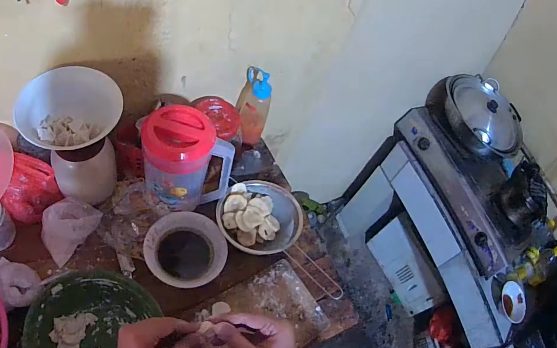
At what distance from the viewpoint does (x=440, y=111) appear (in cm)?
141.2

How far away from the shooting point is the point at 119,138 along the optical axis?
773 mm

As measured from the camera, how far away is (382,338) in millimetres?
1637

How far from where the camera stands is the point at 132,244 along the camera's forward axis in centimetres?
66.5

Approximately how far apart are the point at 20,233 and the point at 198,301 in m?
0.410

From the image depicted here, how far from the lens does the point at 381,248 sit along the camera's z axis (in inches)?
71.66

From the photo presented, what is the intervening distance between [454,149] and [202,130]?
3.556ft

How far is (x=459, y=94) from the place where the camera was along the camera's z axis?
127.1cm

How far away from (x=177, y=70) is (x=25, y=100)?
1.077ft

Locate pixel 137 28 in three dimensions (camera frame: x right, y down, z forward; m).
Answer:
(-0.250, -0.270, 0.591)

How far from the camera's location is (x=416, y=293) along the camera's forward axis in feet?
5.431

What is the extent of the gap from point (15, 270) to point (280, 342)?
1.767 ft

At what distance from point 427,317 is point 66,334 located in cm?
160.2

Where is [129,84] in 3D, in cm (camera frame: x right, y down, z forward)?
(-30.6, -18.7, 69.2)

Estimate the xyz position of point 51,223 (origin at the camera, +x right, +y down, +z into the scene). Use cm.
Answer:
(-42.1, 10.1, 58.1)

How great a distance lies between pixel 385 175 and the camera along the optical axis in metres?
1.551

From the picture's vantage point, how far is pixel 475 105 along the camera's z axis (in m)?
1.267
